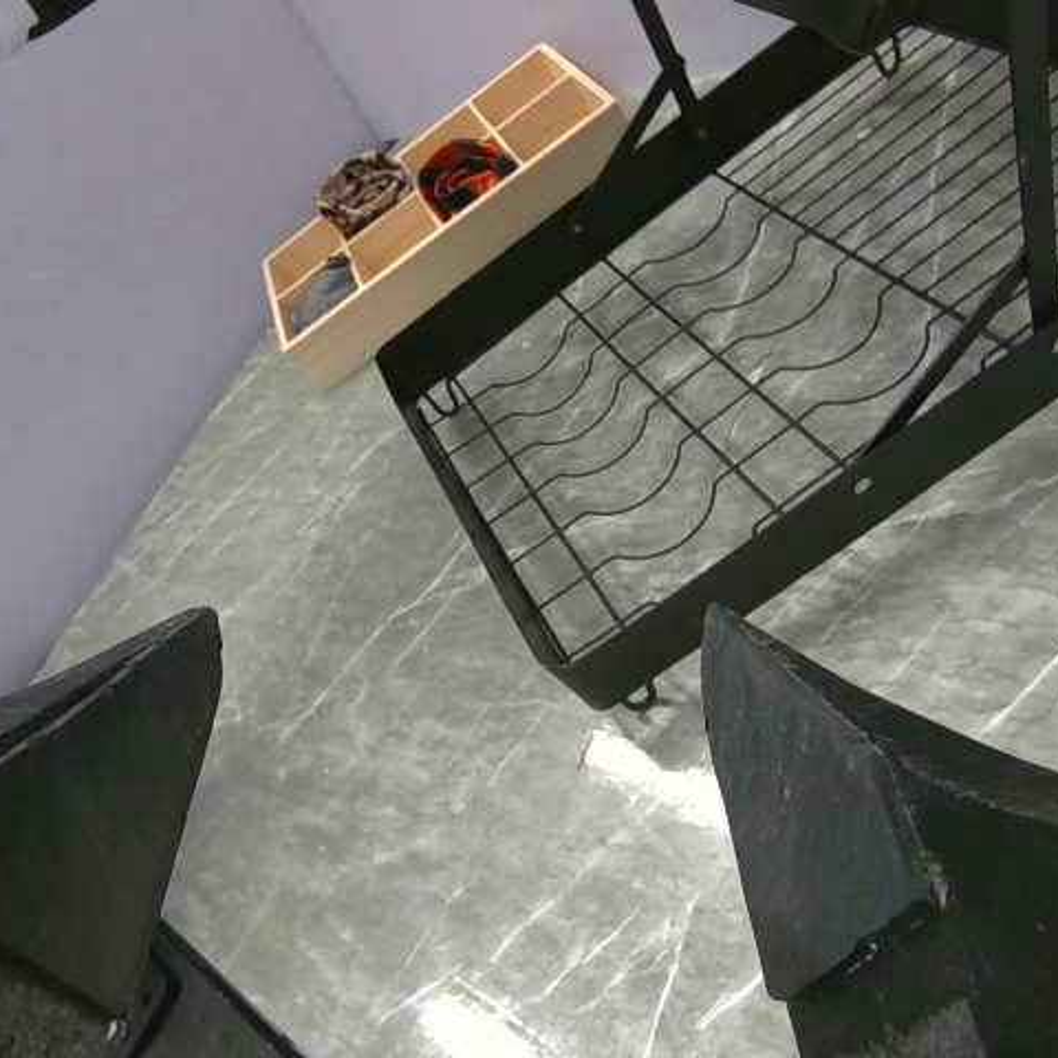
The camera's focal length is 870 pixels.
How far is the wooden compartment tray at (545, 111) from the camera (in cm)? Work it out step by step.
Physical span ≈ 31.0 cm
Edge pixels: (277, 341), (595, 85)
Span in the image = √((595 - 277)² + (341 - 85)²) = 408 px
Distance = focal length × physical span / span in the image = 870 × 31.0 / 408 = 66.1 cm
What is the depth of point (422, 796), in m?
0.455
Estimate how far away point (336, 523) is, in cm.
61.4
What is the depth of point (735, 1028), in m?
0.326
